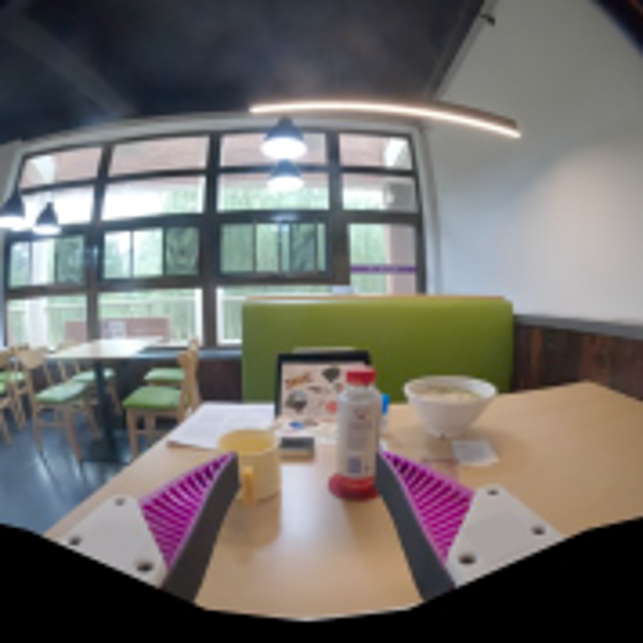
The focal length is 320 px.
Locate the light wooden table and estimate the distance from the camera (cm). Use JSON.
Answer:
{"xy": [301, 540], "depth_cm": 29.8}

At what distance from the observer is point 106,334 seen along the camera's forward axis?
8.989 ft

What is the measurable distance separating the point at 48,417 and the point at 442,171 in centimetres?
450.7

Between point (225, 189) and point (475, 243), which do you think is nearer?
point (475, 243)

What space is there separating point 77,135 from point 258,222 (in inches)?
97.41

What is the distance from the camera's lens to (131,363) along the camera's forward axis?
8.194ft

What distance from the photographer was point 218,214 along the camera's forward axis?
9.675ft

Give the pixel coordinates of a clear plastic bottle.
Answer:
(355, 435)

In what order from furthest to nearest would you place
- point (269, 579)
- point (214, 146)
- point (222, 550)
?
1. point (214, 146)
2. point (222, 550)
3. point (269, 579)

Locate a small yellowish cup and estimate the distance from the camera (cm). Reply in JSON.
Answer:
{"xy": [254, 467], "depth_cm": 37.0}

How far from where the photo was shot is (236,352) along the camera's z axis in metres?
2.874

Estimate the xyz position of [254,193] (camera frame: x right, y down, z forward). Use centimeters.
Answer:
(-67.4, -132.3, 300.7)

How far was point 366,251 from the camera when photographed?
3.152m

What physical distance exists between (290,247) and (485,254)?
1.846 metres

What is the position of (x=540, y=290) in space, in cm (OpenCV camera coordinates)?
(121.3, -18.2, 143.1)

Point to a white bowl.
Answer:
[449,402]

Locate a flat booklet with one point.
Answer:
(222, 428)

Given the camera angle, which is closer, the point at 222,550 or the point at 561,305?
the point at 222,550

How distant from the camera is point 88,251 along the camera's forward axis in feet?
8.444

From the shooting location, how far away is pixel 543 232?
4.382 ft

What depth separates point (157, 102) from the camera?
2317mm

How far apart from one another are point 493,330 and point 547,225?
68.3cm
